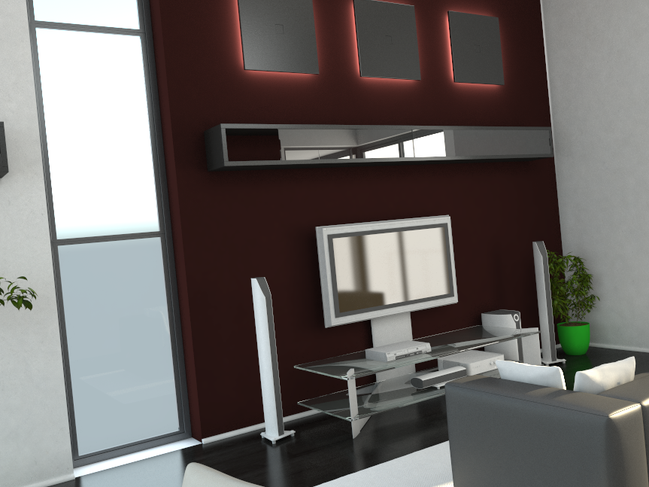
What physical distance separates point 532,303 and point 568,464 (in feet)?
14.3

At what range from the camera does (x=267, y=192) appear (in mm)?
5242

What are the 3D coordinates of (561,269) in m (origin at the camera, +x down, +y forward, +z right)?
(0.27, 6.80, 2.42)

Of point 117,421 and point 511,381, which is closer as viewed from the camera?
point 511,381

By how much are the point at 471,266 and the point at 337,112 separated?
2021 mm

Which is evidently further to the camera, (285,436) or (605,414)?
(285,436)

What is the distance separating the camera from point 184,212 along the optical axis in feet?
16.0

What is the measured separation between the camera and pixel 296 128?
5.05 metres

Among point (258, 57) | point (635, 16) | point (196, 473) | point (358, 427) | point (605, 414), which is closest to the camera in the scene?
point (196, 473)

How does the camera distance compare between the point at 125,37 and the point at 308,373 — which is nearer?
the point at 125,37

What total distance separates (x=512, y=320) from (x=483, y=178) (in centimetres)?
142

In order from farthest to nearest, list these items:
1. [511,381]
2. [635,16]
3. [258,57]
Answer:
[635,16] > [258,57] > [511,381]

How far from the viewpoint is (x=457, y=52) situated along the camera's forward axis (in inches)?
250

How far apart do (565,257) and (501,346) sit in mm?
1124

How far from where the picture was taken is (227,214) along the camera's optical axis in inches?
199

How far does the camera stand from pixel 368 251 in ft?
18.1

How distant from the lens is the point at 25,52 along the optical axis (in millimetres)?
4318

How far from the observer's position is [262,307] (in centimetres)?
476

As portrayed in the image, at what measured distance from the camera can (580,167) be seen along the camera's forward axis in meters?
6.89

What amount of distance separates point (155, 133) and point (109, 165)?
0.42m

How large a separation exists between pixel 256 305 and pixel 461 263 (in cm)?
238

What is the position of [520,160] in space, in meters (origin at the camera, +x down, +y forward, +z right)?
(-0.84, 6.74, 1.98)

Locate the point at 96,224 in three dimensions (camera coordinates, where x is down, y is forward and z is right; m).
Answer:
(-0.13, 4.73, -1.62)
